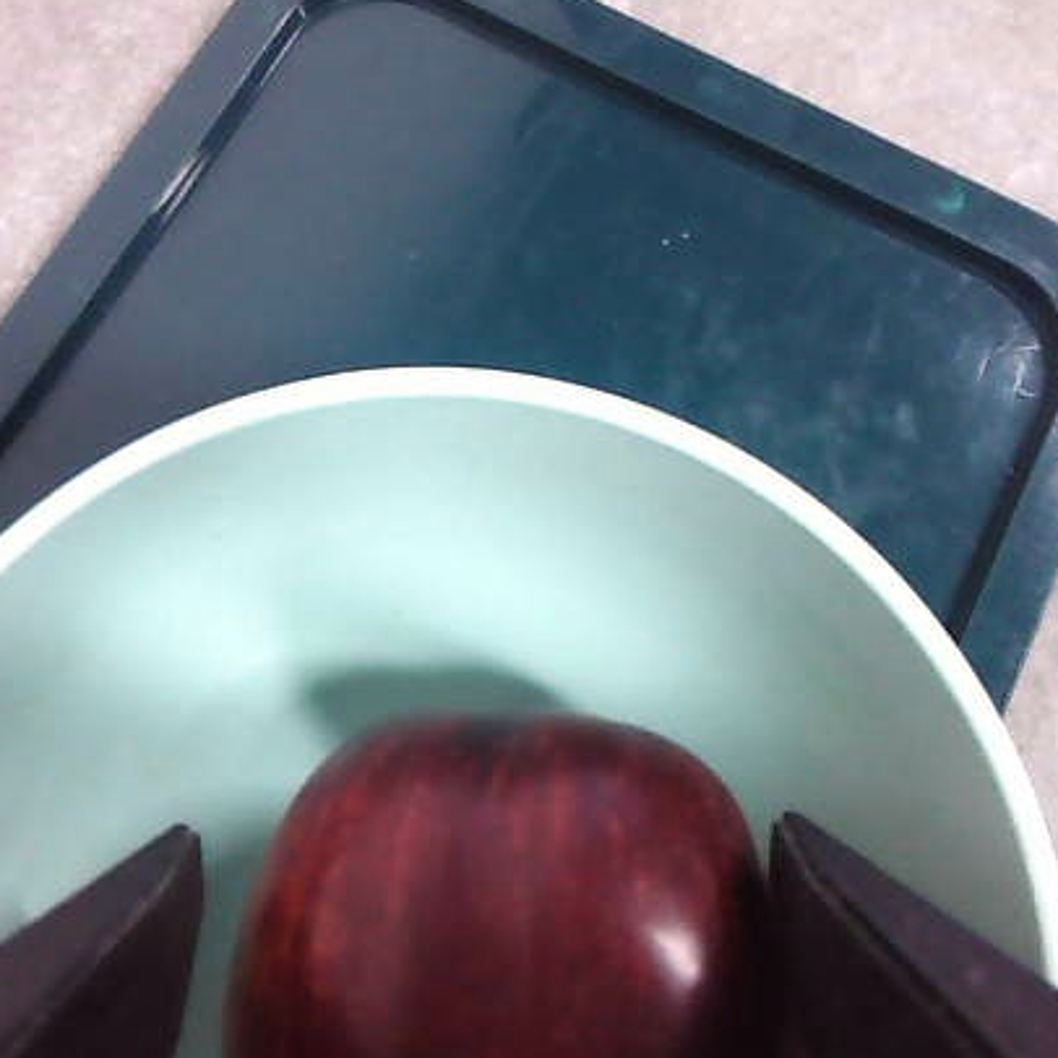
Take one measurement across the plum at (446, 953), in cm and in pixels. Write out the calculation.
Real size ≈ 5.0 cm
Endpoints: (238, 953), (770, 953)
Size in pixels = 770 − 238 = 532 px
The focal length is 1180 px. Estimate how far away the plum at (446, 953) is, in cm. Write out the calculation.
Distance = focal length × real size ÷ size in pixels = 1180 × 5.0 ÷ 532 = 11.1 cm
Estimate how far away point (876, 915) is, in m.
0.098
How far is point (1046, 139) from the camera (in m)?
0.218
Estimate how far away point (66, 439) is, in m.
0.187
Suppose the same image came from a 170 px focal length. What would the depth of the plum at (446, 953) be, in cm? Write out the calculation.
Distance = focal length × real size ÷ size in pixels = 170 × 5.0 ÷ 532 = 1.6 cm
